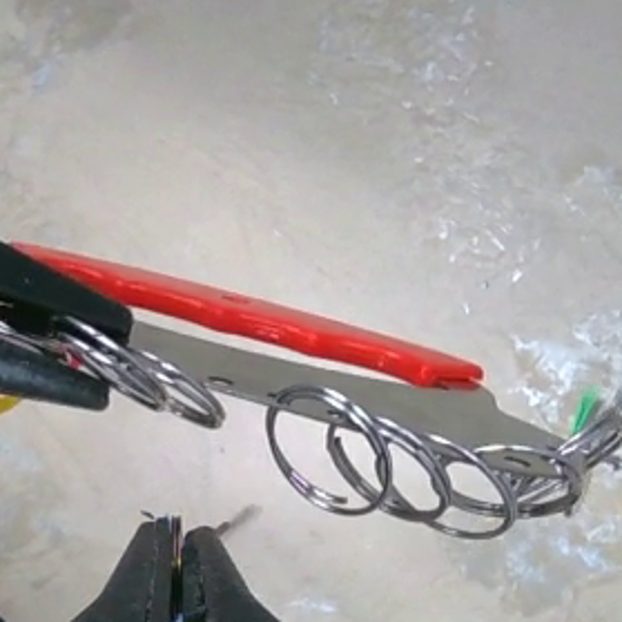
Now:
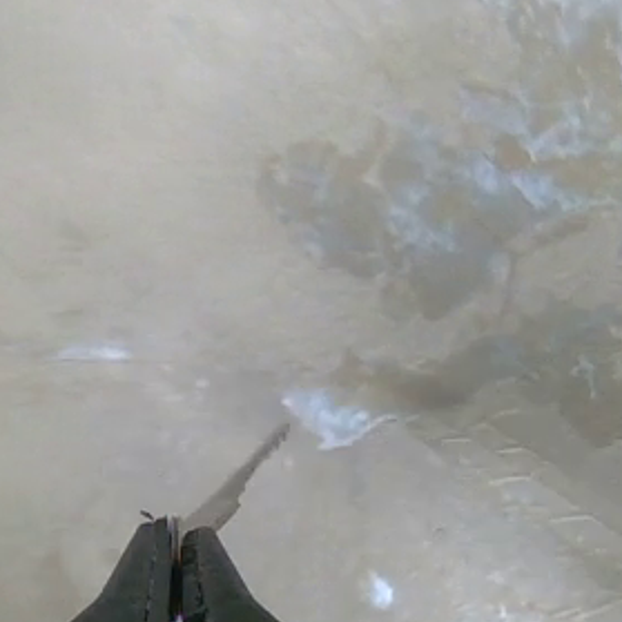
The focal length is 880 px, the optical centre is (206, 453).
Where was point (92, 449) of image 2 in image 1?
out of view
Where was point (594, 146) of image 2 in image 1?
[621, 540]
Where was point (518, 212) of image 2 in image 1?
[579, 567]
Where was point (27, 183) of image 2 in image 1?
[291, 502]
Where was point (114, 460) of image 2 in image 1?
out of view
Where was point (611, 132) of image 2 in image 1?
out of view
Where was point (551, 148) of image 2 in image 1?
[599, 537]
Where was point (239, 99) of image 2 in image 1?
[429, 481]
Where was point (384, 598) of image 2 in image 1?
out of view
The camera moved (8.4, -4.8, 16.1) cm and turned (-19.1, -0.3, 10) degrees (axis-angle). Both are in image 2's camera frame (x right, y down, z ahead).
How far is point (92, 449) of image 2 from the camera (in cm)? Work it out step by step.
Same point in image 1: out of view, so can't triangulate
Depth ~ 25.6 cm
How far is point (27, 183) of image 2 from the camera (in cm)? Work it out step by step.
Same point in image 1: (291, 502)
Lens distortion: small
With the camera's turn undone = (291, 502) rotated by (19.1, 0.3, -10) degrees = (280, 187)
Parallax in x = 280 - 27 = 253 px
Pixels from centre = 280 - 206 = 74 px
Depth = (focal length * move right - pixels from centre * move ahead) / parallax = (880 * 8.4 - 74 * 16.1) / 253 = (7392 - 1191.4) / 253 = 6200.6 / 253 = 24.5 cm
